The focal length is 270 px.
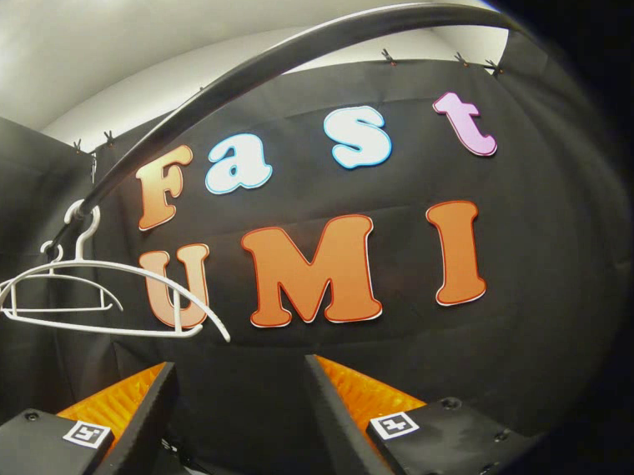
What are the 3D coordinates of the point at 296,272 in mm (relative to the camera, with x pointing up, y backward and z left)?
(-124, -820, 61)

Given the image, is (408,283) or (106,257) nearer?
(408,283)

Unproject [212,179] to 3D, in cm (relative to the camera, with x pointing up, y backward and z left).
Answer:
(25.7, -94.0, 38.7)

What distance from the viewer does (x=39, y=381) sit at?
44.5 centimetres

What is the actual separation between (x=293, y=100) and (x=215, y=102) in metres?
0.937

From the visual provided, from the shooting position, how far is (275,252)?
844mm

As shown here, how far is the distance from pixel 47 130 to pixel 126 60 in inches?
54.46

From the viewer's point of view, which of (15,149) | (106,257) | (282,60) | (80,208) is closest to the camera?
(282,60)

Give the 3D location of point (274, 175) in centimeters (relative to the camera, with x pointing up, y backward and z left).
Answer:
(24.4, -89.3, 13.9)

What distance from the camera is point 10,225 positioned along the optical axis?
493 mm

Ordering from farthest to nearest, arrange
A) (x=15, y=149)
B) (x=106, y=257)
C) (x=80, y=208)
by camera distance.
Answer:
(x=106, y=257) > (x=15, y=149) > (x=80, y=208)

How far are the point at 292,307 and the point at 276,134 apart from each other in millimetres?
693

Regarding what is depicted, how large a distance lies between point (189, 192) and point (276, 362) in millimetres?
794

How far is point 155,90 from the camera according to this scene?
1435 mm

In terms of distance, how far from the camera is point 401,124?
835 mm

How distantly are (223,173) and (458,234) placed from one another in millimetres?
848

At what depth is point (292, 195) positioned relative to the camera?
869 mm

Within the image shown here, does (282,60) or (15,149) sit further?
(15,149)

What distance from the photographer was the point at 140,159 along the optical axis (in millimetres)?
187

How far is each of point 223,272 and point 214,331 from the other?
9.64 inches

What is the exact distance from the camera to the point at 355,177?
0.839 metres

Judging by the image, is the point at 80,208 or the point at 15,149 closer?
the point at 80,208

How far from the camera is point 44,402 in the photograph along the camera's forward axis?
0.420 meters
